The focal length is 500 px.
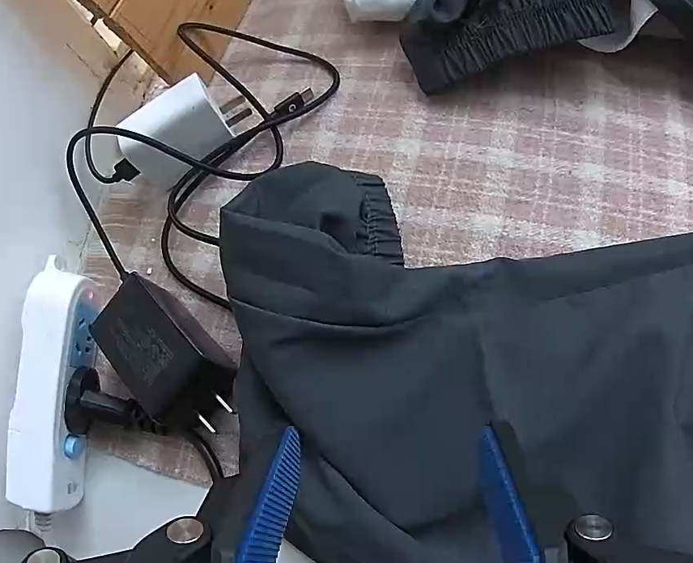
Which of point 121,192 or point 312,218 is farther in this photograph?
point 121,192

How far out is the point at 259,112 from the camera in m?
0.28

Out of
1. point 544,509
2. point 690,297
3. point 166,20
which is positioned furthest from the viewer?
point 166,20

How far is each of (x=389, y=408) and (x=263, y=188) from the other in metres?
0.11

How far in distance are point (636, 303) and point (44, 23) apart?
345mm

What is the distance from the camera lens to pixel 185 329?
222mm

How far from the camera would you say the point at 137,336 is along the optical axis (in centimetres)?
22.0

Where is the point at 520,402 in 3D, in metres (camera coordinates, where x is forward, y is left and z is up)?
(0.193, -0.071, -0.050)

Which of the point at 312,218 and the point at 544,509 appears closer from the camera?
the point at 544,509

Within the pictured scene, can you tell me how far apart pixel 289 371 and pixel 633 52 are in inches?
10.30

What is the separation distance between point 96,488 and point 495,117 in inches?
11.85

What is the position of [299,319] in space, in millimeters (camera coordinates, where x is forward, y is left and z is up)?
(203, 19, -15)

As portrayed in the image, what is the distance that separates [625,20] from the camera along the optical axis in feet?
0.70

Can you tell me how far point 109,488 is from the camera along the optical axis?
0.24 m

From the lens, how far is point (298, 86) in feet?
0.92

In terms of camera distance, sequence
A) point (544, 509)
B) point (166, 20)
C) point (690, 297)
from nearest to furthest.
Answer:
point (544, 509) < point (690, 297) < point (166, 20)

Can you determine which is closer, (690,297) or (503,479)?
(503,479)

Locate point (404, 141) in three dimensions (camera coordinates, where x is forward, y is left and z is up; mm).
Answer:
(251, -29, 73)

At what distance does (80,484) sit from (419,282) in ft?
0.72

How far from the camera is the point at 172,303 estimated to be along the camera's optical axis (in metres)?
0.24

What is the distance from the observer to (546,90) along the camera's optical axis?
0.24 m

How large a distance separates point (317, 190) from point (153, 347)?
102 millimetres

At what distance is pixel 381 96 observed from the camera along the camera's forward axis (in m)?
0.26
